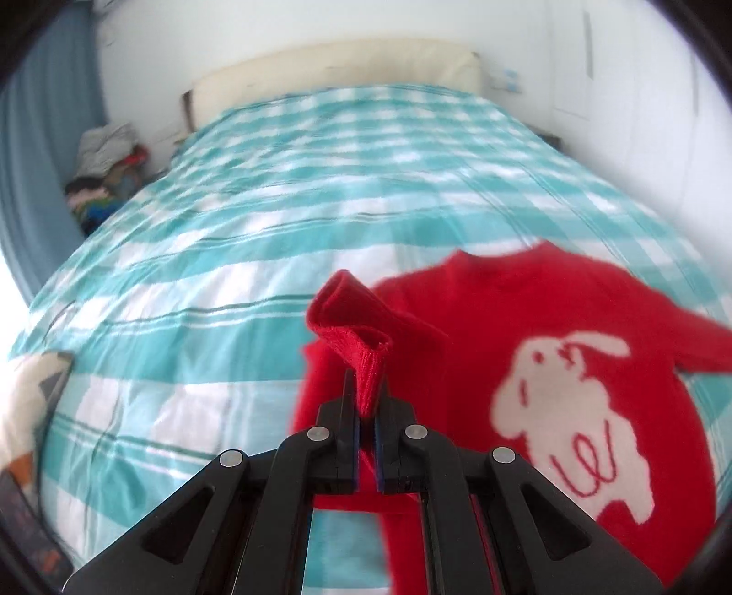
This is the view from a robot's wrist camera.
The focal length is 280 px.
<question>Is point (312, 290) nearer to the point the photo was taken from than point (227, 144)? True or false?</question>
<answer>true</answer>
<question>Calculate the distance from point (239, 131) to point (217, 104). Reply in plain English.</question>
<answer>About 38.5 cm, straight-line.</answer>
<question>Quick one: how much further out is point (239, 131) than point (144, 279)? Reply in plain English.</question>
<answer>By about 67.7 cm.</answer>
